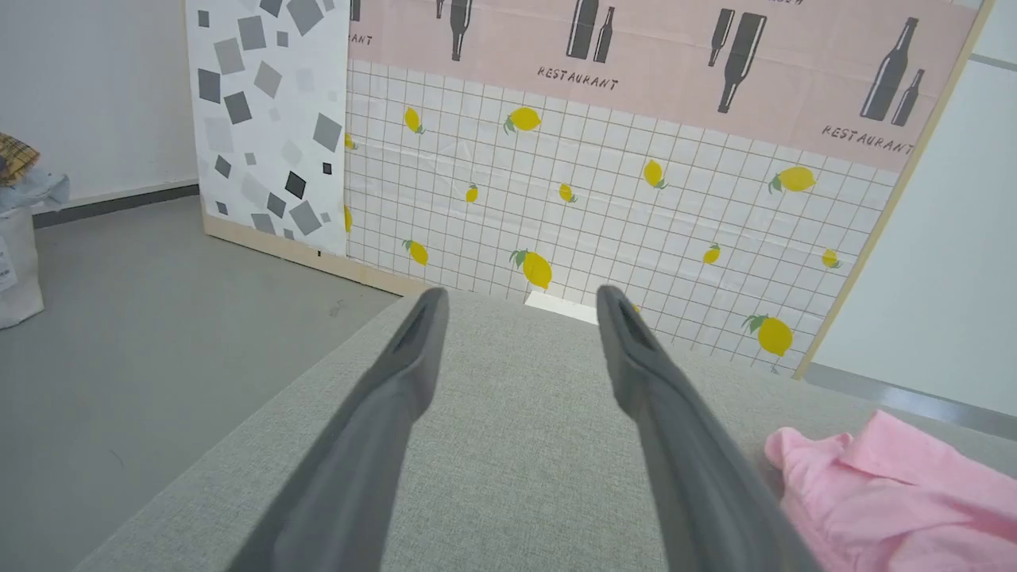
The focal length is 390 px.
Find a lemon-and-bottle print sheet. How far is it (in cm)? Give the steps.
Location: (655, 148)
Edges: (346, 187), (893, 187)
Apparent span = 893 - 346 = 547 px
True span ≈ 127.3 cm
Distance from the camera = focal length * true span / apparent span = 390 * 127.3 / 547 = 90.8 cm
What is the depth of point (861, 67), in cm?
70.0
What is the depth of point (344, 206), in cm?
111.2
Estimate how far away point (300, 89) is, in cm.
100.8
